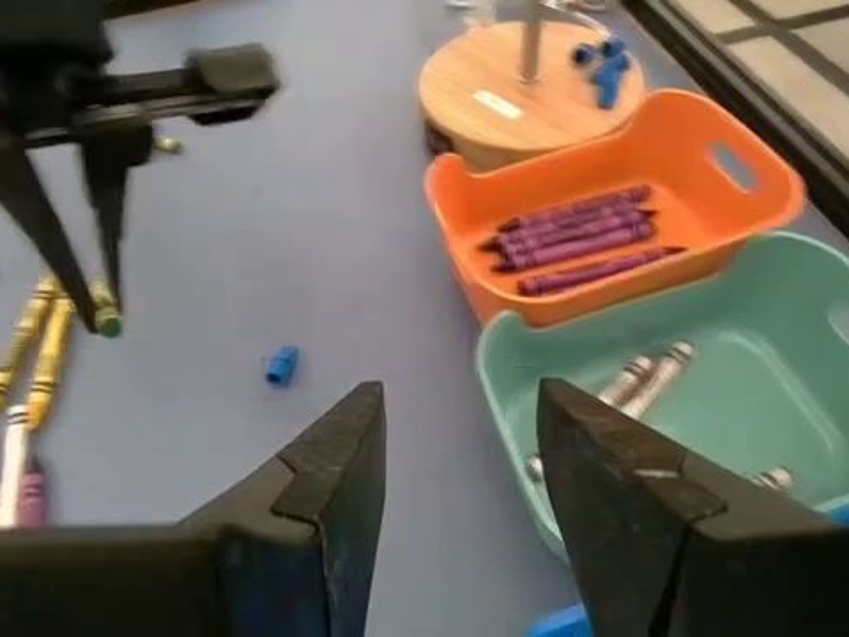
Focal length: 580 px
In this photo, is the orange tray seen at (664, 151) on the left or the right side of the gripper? right
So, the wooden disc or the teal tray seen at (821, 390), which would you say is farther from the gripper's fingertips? wooden disc
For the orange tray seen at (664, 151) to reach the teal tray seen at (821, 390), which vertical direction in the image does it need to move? down
